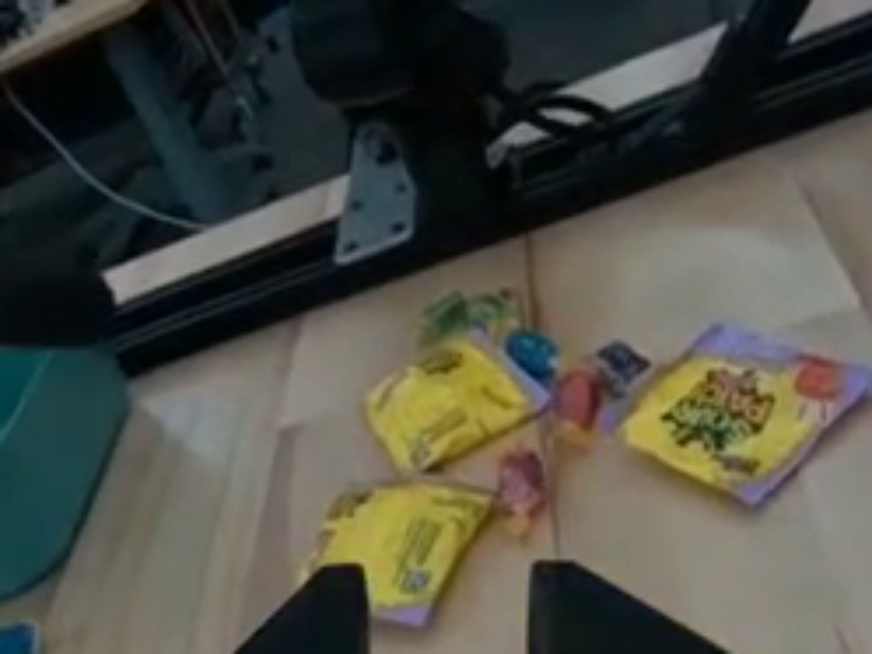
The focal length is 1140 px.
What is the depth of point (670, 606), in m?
0.388
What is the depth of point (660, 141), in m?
0.610
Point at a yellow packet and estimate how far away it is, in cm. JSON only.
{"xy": [457, 396], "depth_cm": 53.1}
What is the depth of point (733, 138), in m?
0.603
